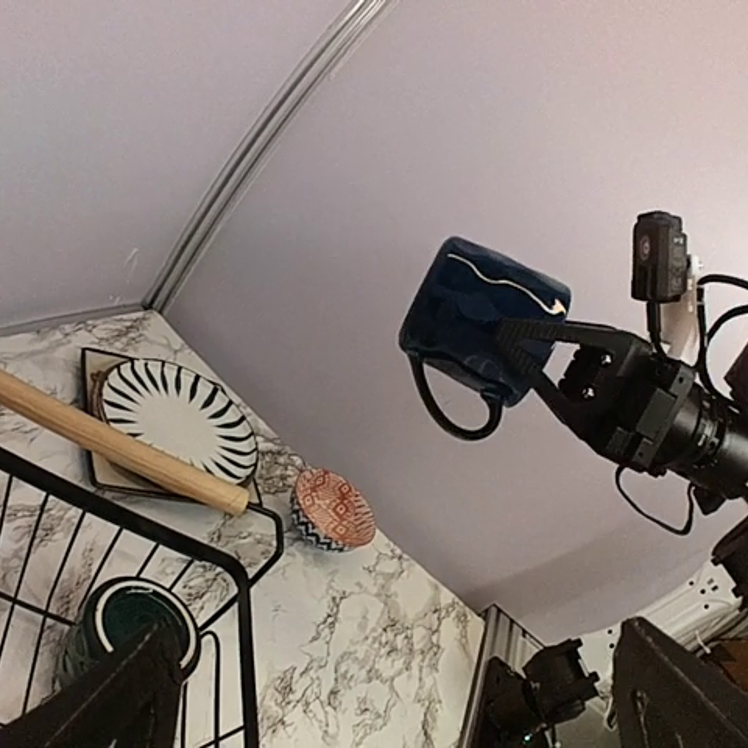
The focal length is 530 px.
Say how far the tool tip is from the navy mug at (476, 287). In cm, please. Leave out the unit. 24.5
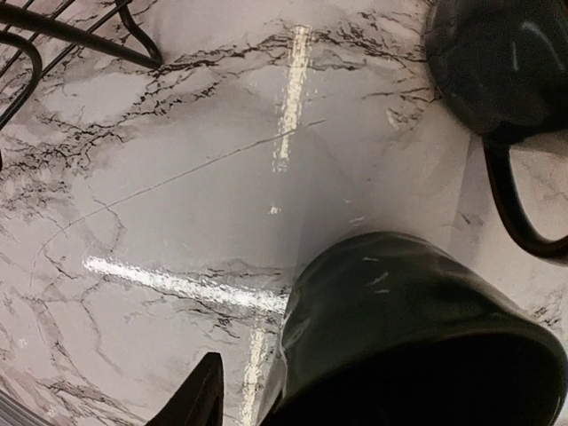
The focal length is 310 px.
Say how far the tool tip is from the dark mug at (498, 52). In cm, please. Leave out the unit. 11.8
